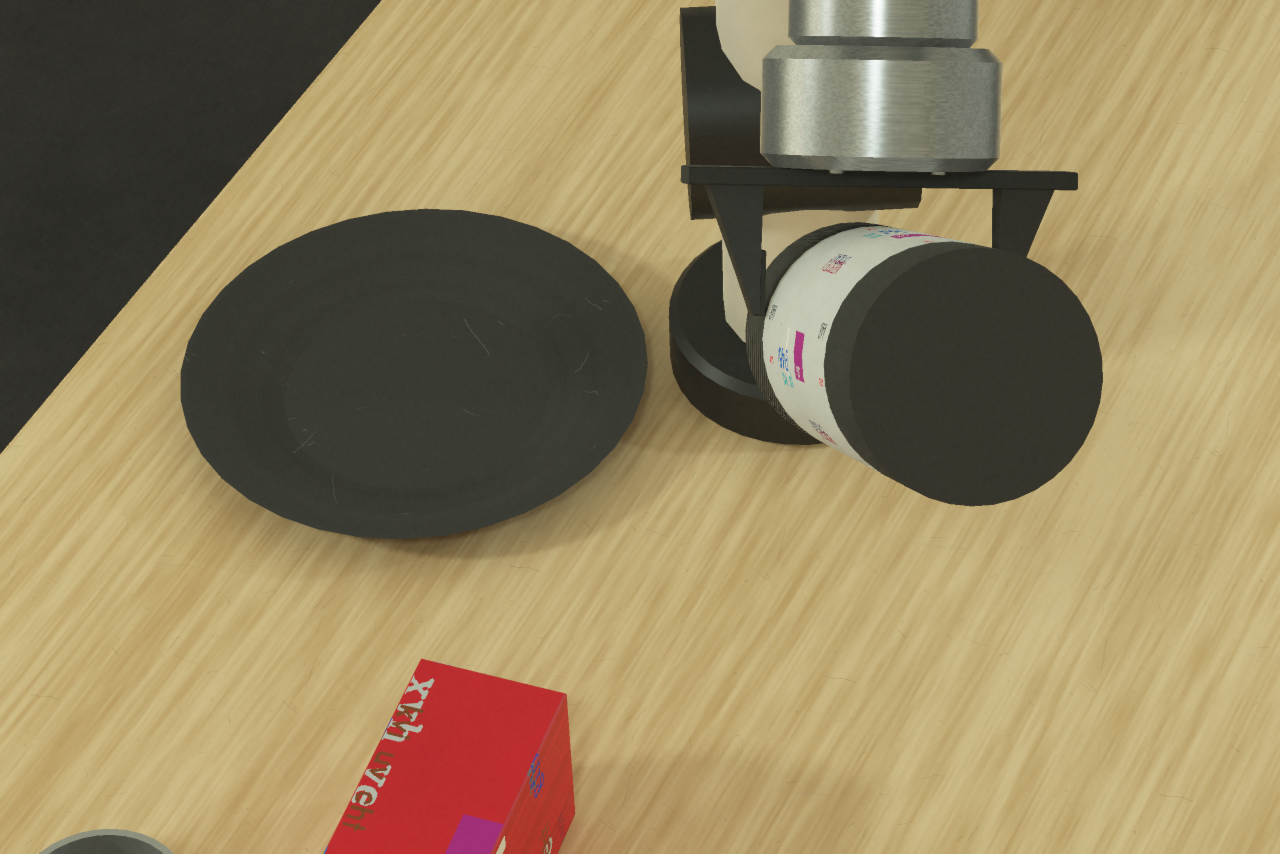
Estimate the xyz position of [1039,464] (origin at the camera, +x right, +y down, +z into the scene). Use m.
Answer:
(0.117, 0.011, 1.100)

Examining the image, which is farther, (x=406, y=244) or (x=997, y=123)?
(x=406, y=244)

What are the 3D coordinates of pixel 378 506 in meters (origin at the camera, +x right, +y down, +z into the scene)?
(-0.118, 0.036, 1.690)

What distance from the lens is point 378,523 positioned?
65.88 inches

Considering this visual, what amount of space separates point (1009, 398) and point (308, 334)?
73.1cm

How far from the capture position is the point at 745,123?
63.26 inches

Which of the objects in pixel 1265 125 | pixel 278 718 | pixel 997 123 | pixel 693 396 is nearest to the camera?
pixel 997 123

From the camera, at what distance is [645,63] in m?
1.916

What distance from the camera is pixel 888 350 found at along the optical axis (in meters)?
1.091

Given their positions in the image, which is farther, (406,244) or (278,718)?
(406,244)

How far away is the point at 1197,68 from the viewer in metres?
1.899

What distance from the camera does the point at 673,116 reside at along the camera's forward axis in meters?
1.886

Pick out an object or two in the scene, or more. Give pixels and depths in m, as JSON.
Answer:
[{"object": "plate", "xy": [413, 373], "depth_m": 1.758}]

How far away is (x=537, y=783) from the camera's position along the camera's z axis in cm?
150.5

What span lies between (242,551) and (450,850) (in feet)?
0.886

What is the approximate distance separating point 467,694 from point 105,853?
160 mm

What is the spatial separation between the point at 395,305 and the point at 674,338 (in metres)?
0.147

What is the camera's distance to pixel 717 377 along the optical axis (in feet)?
5.607
